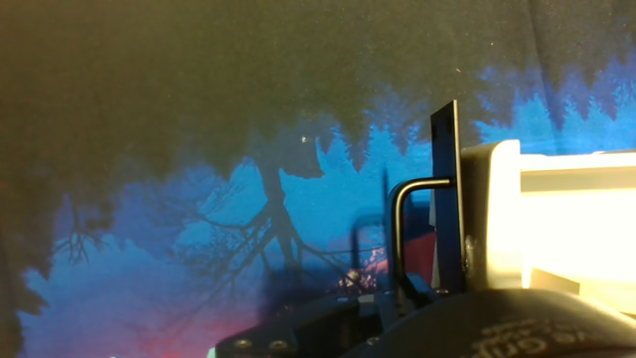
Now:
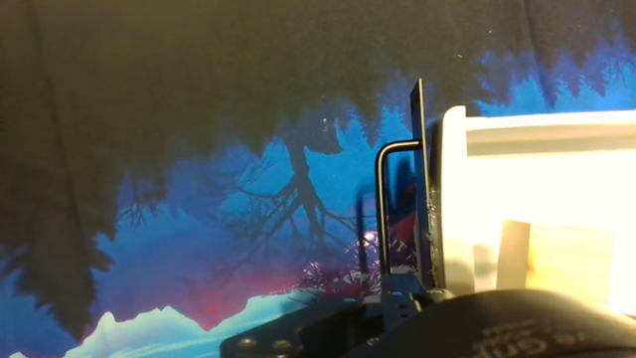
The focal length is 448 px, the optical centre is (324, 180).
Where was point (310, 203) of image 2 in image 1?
[285, 235]
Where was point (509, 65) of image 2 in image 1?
[512, 82]
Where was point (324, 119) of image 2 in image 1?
[303, 138]
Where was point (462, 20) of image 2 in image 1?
[461, 30]
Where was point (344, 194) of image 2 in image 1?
[325, 225]
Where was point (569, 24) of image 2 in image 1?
[579, 38]
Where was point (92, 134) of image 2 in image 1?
[25, 150]
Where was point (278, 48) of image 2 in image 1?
[251, 54]
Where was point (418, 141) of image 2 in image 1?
moved
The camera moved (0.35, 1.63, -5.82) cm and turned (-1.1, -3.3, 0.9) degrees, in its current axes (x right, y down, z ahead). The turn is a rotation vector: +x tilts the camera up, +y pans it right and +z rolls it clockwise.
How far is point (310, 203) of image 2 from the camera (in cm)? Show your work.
Same point in image 1: (285, 235)
Lens distortion: small
Without the rotation = (285, 235) rotated by (1.1, 3.3, -0.9) degrees = (312, 227)
Parallax in y = 227 − 203 = 24 px
Pixels from centre = 227 − 180 = 47 px
Depth = (focal length × move down − pixels from centre × move ahead) / parallax = (448 × 1.63 − 47 × (-5.82)) / 24 = (730.24 − (-273.54)) / 24 = 1003.78 / 24 = 41.8 cm
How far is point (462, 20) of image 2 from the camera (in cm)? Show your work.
Same point in image 1: (461, 30)
Lens distortion: small
Without the rotation = (461, 30) rotated by (1.1, 3.3, -0.9) degrees = (488, 15)
Parallax in x = 488 − 462 = 26 px
Pixels from centre = 488 − 324 = 164 px
Depth = (focal length × move right − pixels from centre × move ahead) / parallax = (448 × 0.35 − 164 × (-5.82)) / 26 = (156.8 − (-954.48)) / 26 = 1111.28 / 26 = 42.7 cm
